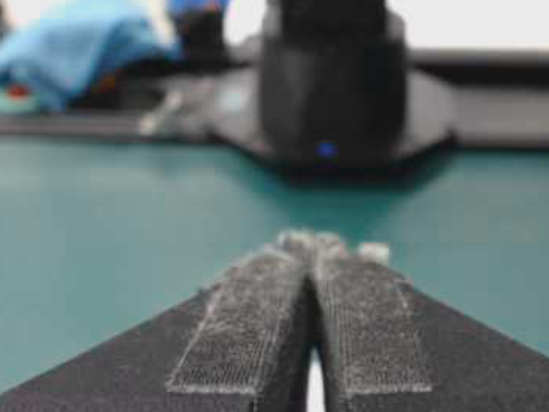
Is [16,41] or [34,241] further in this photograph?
[16,41]

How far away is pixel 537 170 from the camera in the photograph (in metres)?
0.797

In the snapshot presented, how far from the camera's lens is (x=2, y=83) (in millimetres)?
910

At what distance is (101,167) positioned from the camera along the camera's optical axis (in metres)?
0.813

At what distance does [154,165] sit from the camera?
0.814 metres

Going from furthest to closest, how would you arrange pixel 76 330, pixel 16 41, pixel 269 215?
pixel 16 41
pixel 269 215
pixel 76 330

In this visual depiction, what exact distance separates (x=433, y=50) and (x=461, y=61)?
0.126 ft

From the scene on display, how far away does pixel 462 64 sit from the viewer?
966mm

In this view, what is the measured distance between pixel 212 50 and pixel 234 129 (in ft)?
0.567

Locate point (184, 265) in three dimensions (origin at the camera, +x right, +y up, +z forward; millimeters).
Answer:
(-61, -40, 687)

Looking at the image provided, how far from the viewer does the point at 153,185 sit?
2.570 ft

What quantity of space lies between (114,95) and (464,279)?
0.398 metres

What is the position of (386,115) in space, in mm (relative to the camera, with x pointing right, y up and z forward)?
(87, 70, 786)

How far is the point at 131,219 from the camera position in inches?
29.12

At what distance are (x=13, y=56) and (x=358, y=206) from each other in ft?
1.119

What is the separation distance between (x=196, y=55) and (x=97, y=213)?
263 millimetres

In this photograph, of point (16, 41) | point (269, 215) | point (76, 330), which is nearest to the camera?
point (76, 330)

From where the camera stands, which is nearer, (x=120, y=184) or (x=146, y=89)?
(x=120, y=184)

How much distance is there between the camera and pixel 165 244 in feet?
2.327

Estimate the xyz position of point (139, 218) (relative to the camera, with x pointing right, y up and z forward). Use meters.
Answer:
(-0.098, -0.009, 0.742)

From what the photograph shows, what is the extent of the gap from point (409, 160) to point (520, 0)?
41.9 centimetres

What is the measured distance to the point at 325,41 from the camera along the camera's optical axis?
0.743m

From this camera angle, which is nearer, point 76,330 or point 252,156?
point 76,330
